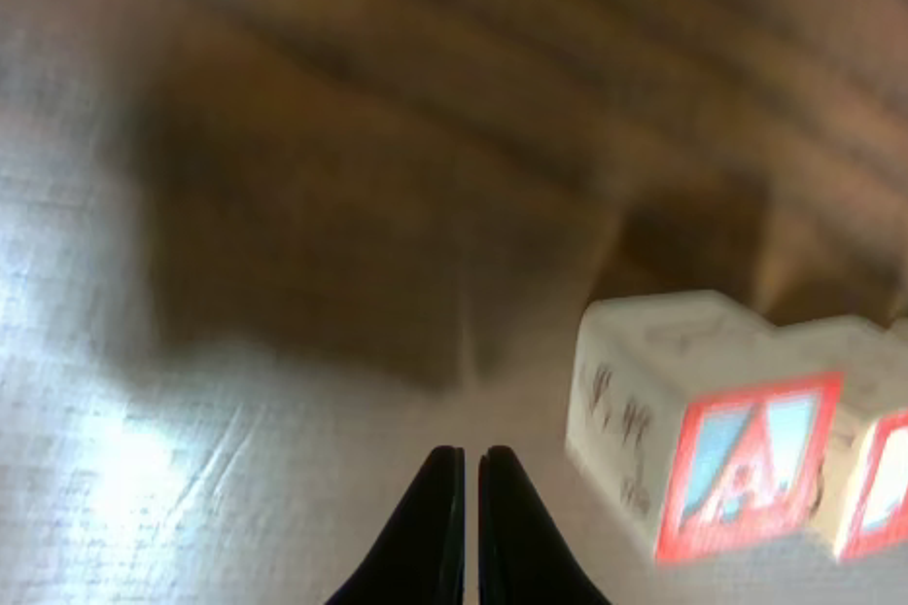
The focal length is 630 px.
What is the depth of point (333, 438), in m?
0.107
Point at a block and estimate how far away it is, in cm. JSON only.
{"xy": [702, 409], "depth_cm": 8.8}
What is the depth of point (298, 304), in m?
0.096
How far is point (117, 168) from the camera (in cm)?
8.1
